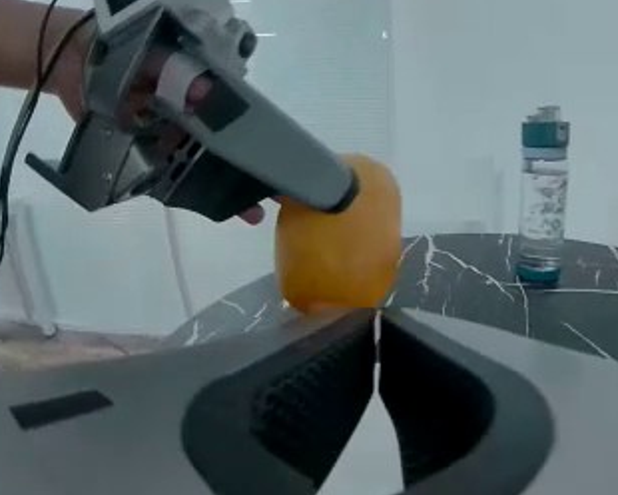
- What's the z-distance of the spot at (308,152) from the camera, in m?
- 0.134 m.
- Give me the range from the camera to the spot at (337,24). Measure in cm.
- 116.5 cm.
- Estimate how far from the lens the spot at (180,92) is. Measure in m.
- 0.119 m.
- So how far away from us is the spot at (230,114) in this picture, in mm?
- 123 mm.
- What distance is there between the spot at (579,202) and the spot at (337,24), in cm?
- 126.9 cm.
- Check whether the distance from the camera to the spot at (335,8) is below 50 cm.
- No.
